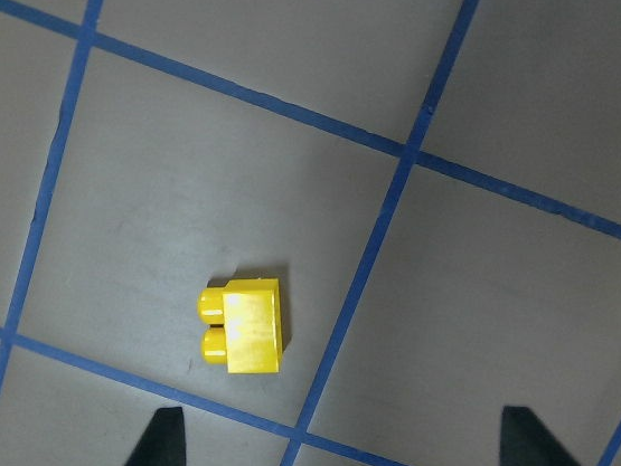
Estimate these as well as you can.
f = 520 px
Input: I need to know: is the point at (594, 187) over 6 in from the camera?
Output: yes
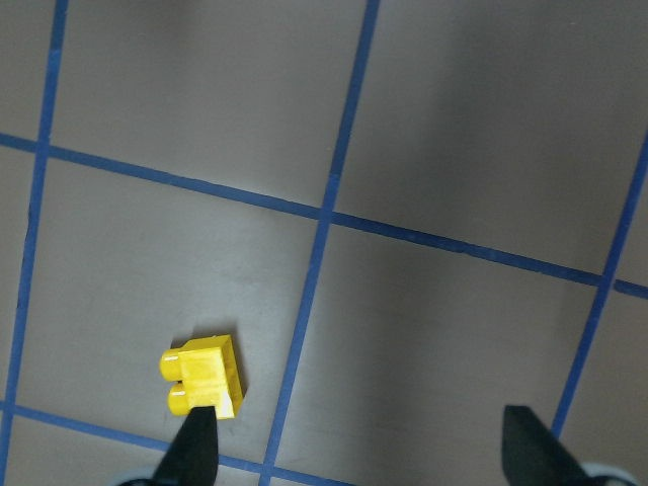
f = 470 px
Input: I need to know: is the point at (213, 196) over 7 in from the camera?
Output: yes
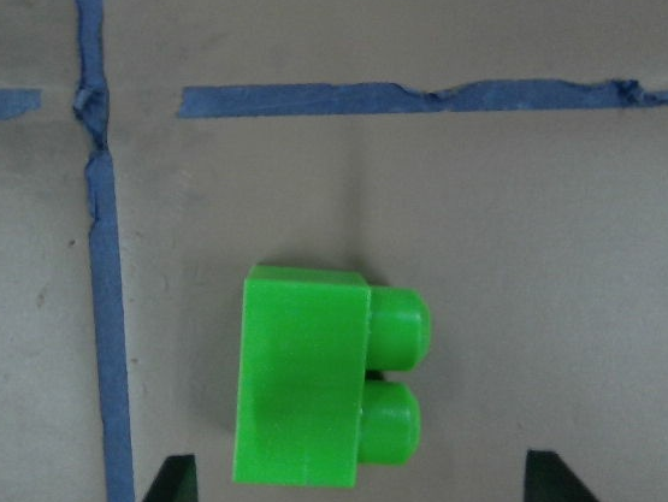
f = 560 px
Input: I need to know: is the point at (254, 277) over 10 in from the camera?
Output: no
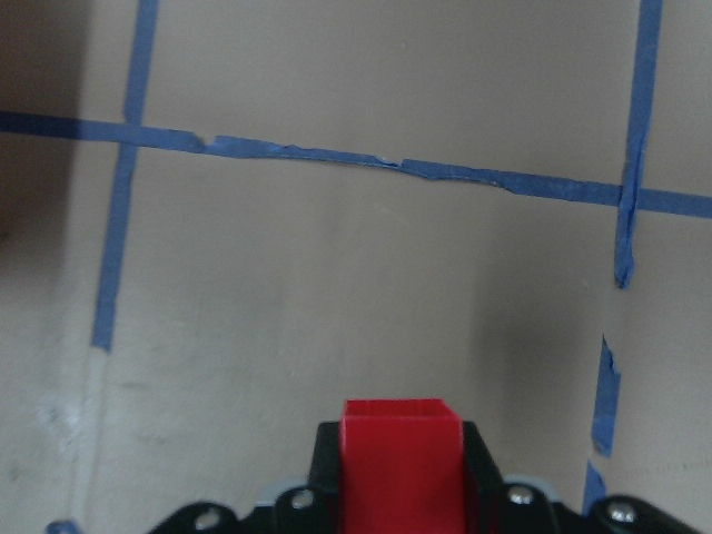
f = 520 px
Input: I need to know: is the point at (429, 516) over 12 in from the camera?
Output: no
